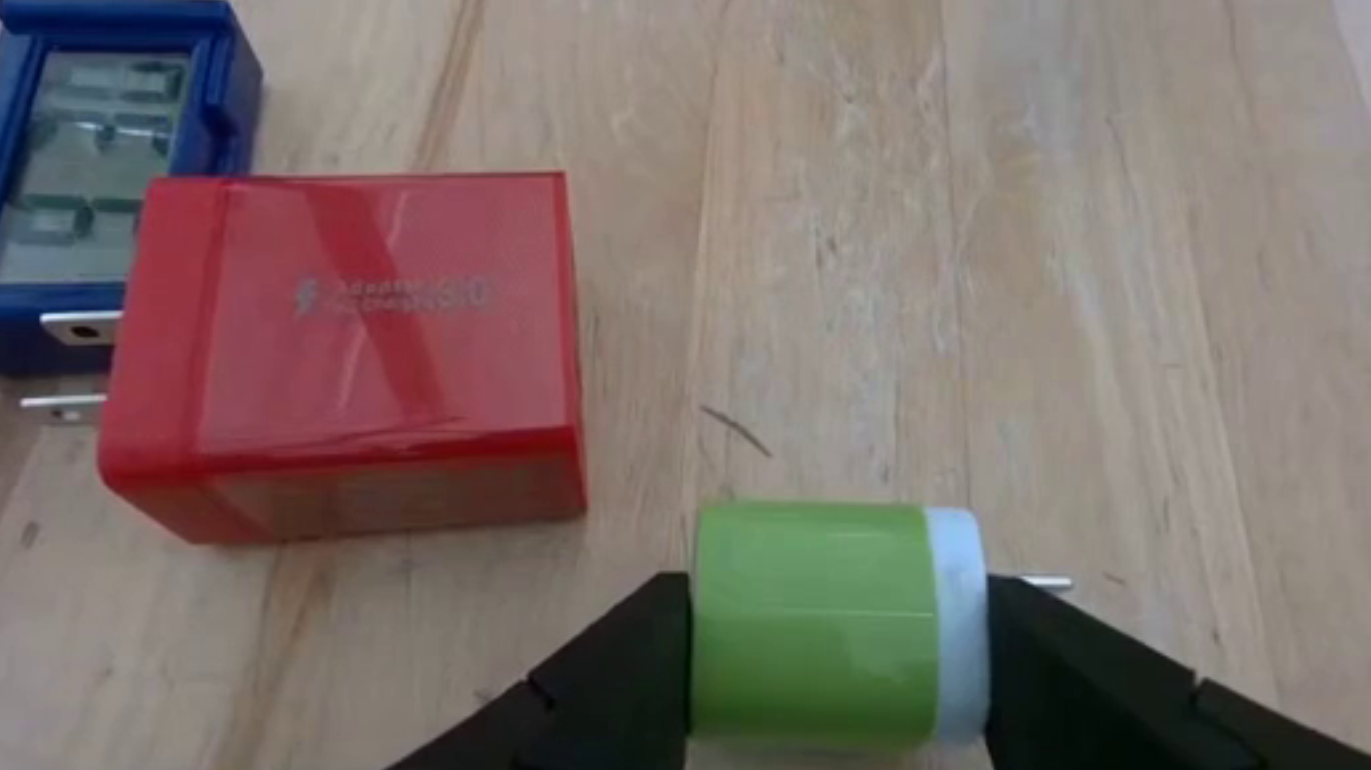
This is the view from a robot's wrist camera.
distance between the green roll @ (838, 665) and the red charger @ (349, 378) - 6.8 centimetres
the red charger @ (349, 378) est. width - 5.5 centimetres
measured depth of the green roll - 9.8 centimetres
